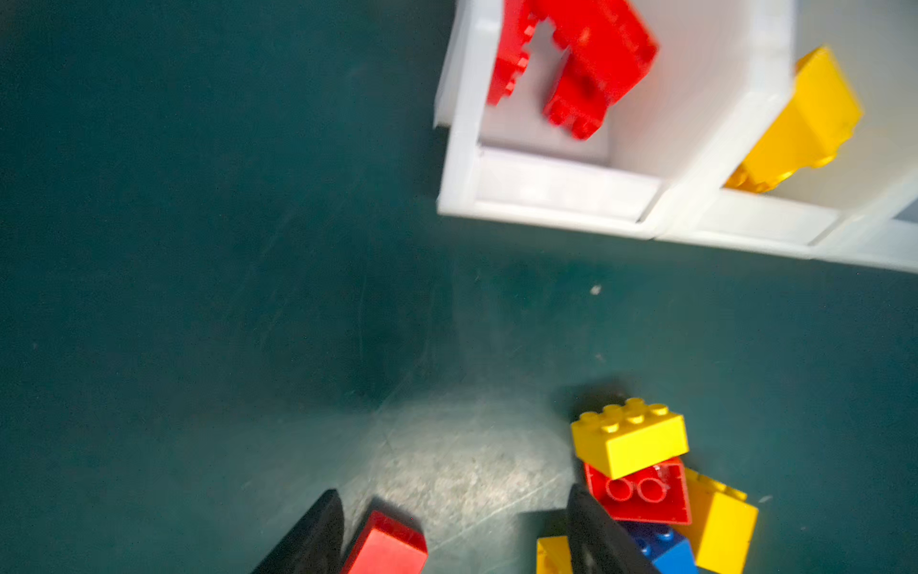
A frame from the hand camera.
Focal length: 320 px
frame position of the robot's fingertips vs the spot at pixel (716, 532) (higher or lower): higher
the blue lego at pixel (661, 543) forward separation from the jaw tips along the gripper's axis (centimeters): 3.9
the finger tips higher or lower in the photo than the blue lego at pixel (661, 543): higher
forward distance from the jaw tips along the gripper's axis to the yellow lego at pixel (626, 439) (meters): 0.056
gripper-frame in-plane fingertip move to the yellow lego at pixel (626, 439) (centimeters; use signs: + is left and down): -8.9, 3.8
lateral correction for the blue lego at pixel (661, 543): right
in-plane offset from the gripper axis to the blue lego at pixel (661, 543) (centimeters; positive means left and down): -11.2, 9.0
